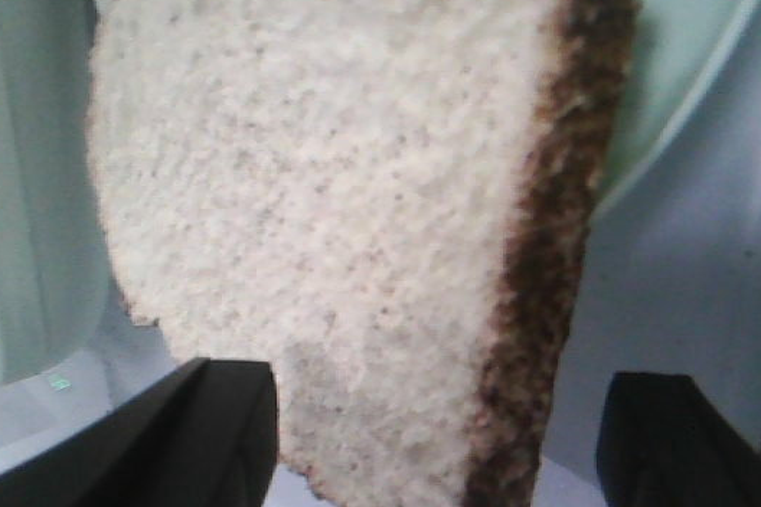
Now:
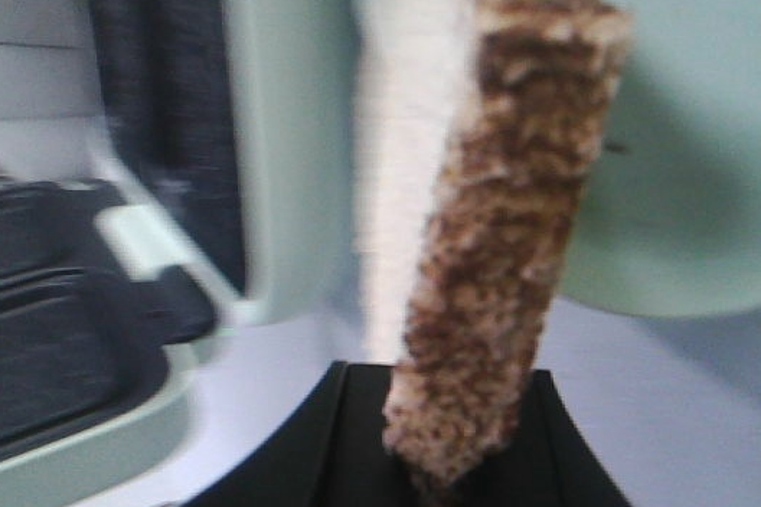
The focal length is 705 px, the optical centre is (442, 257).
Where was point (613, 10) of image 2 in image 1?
moved
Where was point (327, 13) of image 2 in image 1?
[45, 5]
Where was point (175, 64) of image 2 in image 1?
out of view
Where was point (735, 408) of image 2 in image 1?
hidden
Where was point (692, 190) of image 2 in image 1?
hidden
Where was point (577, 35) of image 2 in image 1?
moved
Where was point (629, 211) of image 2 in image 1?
hidden
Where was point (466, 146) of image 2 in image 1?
moved
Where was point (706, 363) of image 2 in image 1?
hidden
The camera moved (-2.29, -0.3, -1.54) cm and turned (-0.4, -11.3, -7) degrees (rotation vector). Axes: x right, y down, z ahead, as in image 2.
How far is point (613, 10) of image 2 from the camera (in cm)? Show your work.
Same point in image 1: it moved, so can't triangulate
Estimated depth ~ 6.7 cm
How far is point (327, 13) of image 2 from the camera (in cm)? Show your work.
Same point in image 1: (45, 5)
Lens distortion: small
With the camera's turn undone = (45, 5) rotated by (0.4, 11.3, 7) degrees = (241, -15)
Parallax in x = 241 - 327 = -86 px
Pixels from centre = 241 - 442 = -201 px
Depth = (focal length * move right - pixels from centre * move ahead) / parallax = (705 * (-2.29) - (-201) * (-1.54)) / (-86) = (-1614.45 - 309.54) / (-86) = -1923.99 / (-86) = 22.4 cm
